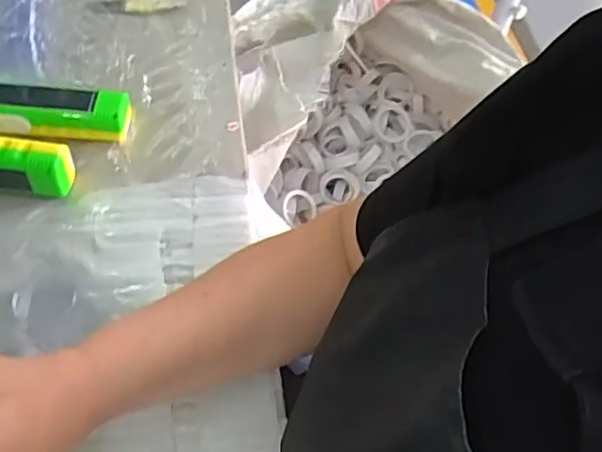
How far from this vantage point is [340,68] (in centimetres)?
87.0

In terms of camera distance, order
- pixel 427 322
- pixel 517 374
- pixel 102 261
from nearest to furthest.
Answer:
pixel 517 374
pixel 427 322
pixel 102 261

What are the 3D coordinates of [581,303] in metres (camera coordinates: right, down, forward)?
(0.086, 0.024, 0.189)

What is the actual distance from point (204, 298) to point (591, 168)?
8.56 inches

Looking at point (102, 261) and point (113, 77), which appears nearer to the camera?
point (102, 261)

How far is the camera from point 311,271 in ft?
1.248

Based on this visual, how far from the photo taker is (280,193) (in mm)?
770

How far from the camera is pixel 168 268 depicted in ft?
1.485

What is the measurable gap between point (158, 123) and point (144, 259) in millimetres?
139

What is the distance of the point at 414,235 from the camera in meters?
0.280

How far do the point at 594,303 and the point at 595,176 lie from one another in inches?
2.10

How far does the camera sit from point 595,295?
18.7 cm

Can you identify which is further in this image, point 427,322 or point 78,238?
point 78,238

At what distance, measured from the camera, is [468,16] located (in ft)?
2.319

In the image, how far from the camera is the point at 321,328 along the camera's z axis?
0.392 m

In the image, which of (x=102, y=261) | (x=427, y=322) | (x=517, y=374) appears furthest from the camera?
(x=102, y=261)

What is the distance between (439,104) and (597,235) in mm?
652

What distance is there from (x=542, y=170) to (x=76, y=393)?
9.02 inches

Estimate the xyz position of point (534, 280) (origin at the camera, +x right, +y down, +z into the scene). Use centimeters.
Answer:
(8.3, 1.9, 21.7)

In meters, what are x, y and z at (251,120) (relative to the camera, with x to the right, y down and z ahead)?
(-0.059, -0.126, 0.714)

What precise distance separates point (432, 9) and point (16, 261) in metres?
0.535

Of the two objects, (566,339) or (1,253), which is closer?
(566,339)

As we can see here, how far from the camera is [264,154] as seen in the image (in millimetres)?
651
